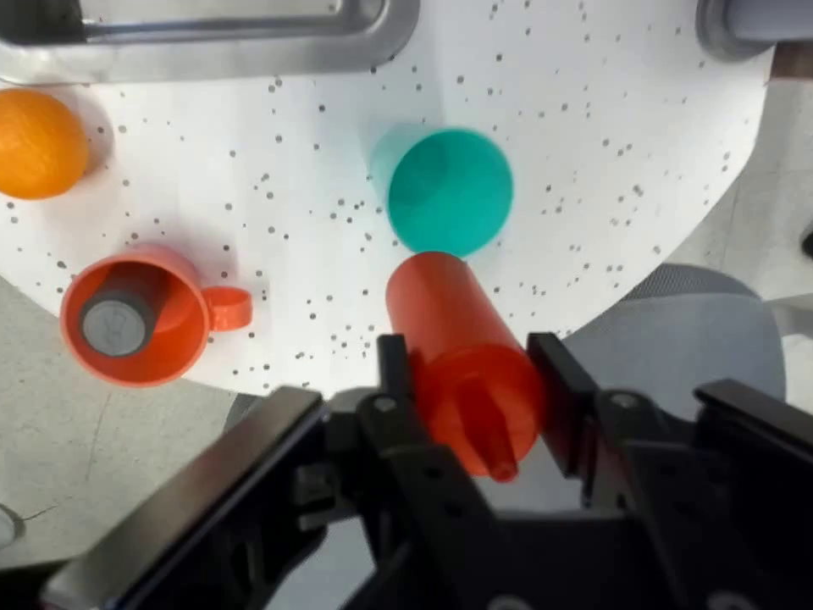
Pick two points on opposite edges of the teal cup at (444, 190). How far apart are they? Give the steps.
True span ≈ 4.7 cm
Edges: (389, 184), (512, 198)
Span in pixels = √((512 − 389)² + (198 − 184)²) = 124 px
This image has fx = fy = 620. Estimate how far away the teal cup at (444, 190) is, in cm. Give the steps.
Distance from the camera = focal length × true span / span in pixels = 620 × 4.7 / 124 = 23.5 cm
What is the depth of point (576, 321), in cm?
32.3
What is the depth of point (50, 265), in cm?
27.6
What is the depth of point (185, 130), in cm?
26.2
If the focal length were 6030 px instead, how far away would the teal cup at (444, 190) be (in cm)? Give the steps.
Distance from the camera = focal length × true span / span in pixels = 6030 × 4.7 / 124 = 228.6 cm
